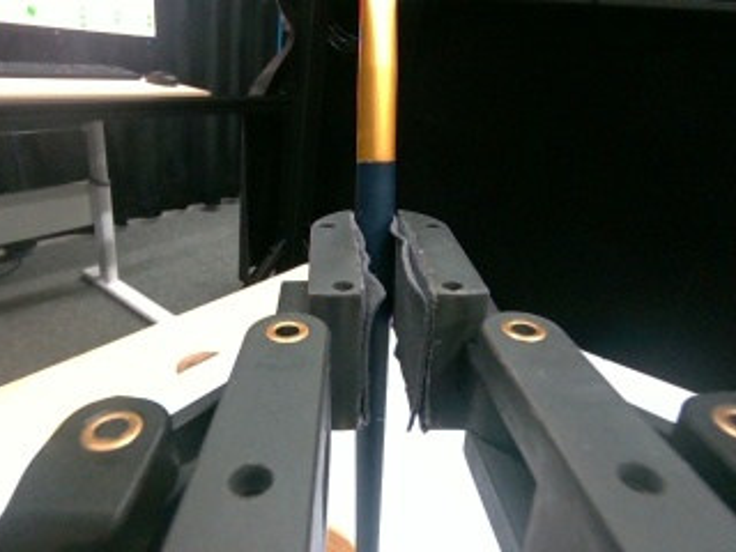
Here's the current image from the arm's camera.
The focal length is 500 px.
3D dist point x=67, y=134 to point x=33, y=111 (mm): 1018
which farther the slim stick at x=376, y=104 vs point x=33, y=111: point x=33, y=111
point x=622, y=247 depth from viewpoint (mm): 715
